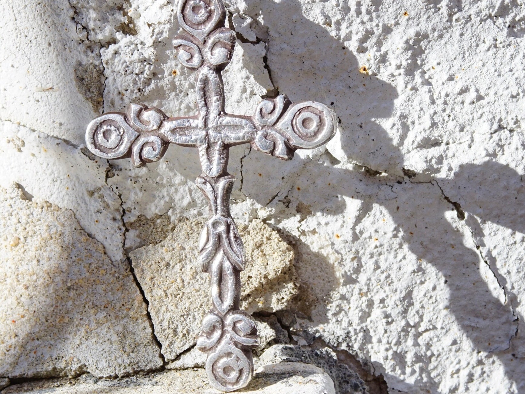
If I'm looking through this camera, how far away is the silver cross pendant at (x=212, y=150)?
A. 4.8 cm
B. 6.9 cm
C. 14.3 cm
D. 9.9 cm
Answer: C
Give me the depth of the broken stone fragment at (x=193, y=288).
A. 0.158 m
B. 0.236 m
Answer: A
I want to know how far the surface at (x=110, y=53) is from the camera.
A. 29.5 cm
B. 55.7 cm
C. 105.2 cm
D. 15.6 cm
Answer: D
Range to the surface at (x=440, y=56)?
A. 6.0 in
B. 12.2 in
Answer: A
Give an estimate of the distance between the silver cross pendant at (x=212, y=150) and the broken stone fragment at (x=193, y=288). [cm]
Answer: 3.0 cm
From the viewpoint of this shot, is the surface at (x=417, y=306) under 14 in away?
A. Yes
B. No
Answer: A
